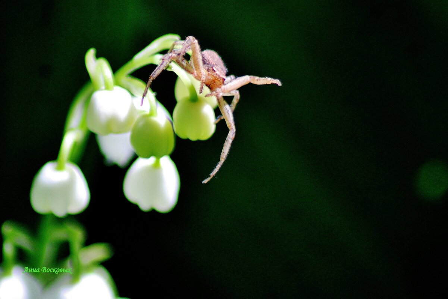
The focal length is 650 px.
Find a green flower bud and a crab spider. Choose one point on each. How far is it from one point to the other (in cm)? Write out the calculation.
Green flower bud: at (153, 136), depth ≈ 7.3 cm
Crab spider: at (213, 80), depth ≈ 8.4 cm
Gap in the image plane ≈ 1.0 cm
Depth gap = 8.4 - 7.3 = 1.1 cm
Distance = sqrt(gap in the image plane^2 + depth gap^2) = sqrt(1.0^2 + 1.1^2) = 1.5 cm
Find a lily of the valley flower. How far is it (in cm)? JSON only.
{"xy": [59, 190], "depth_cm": 7.7}
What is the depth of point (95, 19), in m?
0.099
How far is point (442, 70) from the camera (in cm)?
11.8
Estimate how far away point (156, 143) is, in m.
0.074
